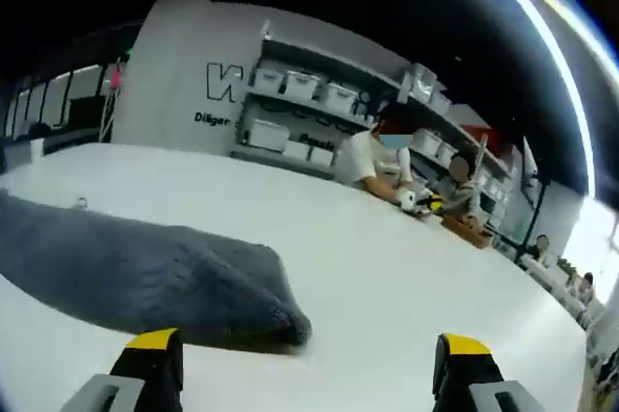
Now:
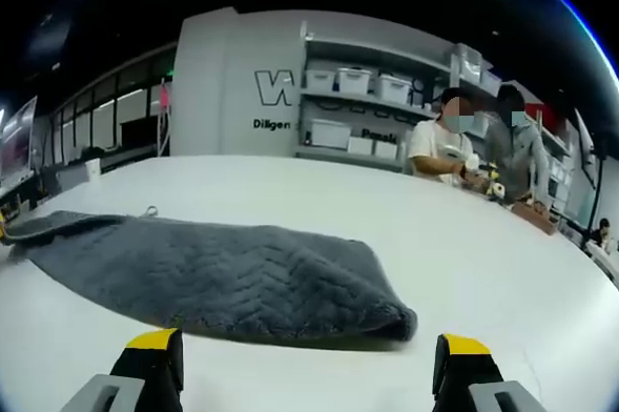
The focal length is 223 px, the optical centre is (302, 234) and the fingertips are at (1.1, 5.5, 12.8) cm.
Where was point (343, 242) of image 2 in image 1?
[249, 247]
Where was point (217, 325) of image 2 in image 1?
[125, 320]
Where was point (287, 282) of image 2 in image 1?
[189, 282]
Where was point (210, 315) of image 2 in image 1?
[120, 310]
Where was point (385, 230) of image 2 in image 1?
[301, 236]
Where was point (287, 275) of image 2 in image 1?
[190, 276]
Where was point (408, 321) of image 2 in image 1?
[299, 327]
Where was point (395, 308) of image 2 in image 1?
[285, 314]
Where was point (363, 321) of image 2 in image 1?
[253, 324]
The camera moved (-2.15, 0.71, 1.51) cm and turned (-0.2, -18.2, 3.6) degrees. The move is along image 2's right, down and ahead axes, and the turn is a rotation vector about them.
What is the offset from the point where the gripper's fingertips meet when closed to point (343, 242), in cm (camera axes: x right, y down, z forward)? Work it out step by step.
Match in image 1: (249, 247)
Lens distortion: too large to triangulate
Depth by eye ≈ 24.4 cm
Right of the camera = (x − centre x) × depth ÷ focal length = (343 − 302) × 24.4 ÷ 223 = 4.5 cm
Down from the camera = (y − centre y) × depth ÷ focal length = (242 − 234) × 24.4 ÷ 223 = 0.9 cm
Offset = (right, down, depth) − fingertips = (4.5, 0.9, 24.4) − (1.1, 5.5, 12.8) = (3.4, -4.6, 11.6) cm
Would the fingertips close on that exact spot? no
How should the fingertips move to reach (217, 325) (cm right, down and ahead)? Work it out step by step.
Match in image 1: (125, 320)
Lens distortion: too large to triangulate
Depth by eye ≈ 14.5 cm
Right of the camera ≈ -6.2 cm
Down from the camera ≈ 6.6 cm
Offset = (right, down, depth) − fingertips = (-6.2, 6.6, 14.5) − (1.1, 5.5, 12.8) = (-7.3, 1.1, 1.7) cm
Would the fingertips close on that exact spot? no
